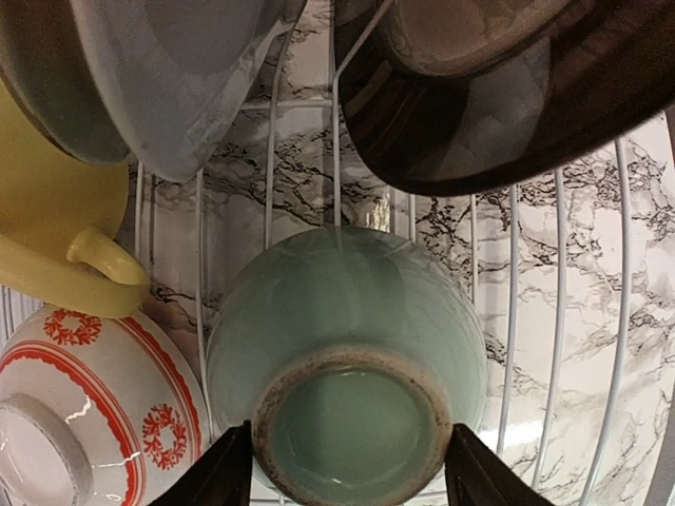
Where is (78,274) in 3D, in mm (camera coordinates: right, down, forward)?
(-79, 4, 86)

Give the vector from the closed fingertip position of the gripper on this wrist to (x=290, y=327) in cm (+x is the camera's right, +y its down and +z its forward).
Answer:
(-1.5, -3.5, 0.1)

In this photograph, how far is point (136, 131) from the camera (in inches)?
1.57

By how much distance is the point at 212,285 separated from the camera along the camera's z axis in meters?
0.166

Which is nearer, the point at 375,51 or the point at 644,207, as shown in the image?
the point at 375,51

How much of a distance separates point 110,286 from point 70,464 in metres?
0.064

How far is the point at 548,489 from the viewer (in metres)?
0.179

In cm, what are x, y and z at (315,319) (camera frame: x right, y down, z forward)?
(-0.8, 1.6, 9.3)

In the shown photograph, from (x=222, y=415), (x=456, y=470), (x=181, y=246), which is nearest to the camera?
(x=456, y=470)

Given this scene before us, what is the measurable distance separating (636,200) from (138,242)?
1.003 ft

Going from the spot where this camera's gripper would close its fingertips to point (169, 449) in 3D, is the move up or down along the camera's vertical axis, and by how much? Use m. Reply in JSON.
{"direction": "down", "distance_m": 0.019}

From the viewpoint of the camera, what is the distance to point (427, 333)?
98 millimetres

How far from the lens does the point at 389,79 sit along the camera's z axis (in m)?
0.109

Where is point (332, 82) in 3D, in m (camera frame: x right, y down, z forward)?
(-0.006, -0.091, 0.168)

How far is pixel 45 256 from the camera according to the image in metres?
0.076

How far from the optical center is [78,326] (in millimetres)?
108

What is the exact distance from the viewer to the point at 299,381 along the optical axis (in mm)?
82

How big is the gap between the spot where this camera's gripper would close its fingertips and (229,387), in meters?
0.039

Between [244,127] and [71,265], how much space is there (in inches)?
4.33

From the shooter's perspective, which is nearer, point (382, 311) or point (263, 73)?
point (382, 311)

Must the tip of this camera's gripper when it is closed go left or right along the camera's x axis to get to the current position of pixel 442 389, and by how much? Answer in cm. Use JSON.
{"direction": "right", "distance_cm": 2.4}

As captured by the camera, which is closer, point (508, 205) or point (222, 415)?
point (222, 415)

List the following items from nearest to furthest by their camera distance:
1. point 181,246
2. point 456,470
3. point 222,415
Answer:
point 456,470 < point 222,415 < point 181,246

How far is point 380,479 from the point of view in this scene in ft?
0.282

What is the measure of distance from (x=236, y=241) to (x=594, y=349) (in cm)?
21.8

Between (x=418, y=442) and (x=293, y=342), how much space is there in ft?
0.142

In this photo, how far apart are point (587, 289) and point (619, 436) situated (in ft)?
0.406
